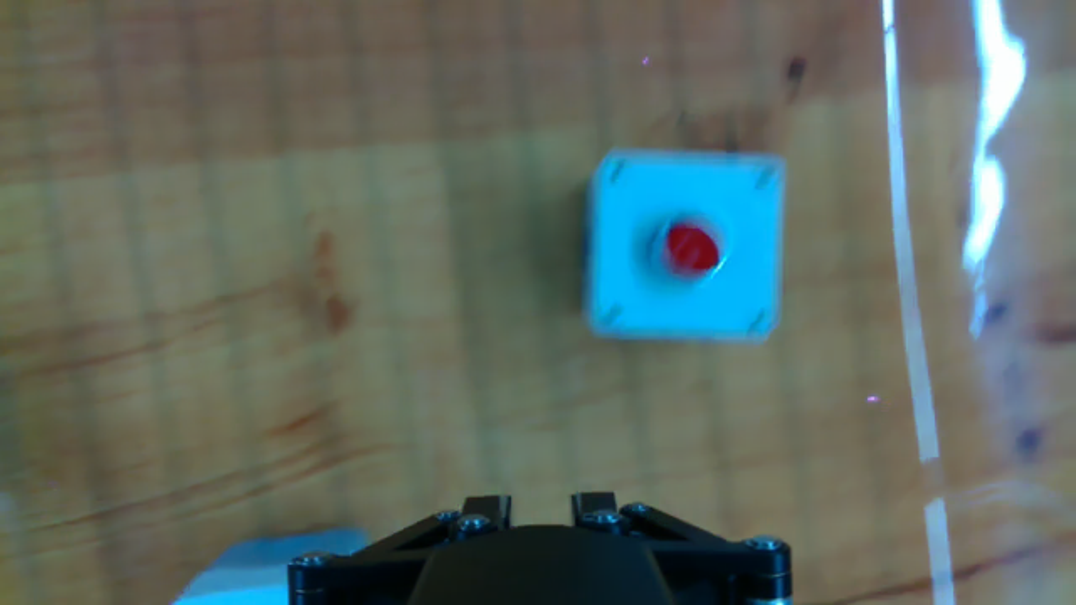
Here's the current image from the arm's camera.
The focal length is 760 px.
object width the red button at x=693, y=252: 0.021 metres.
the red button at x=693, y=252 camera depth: 0.297 metres.
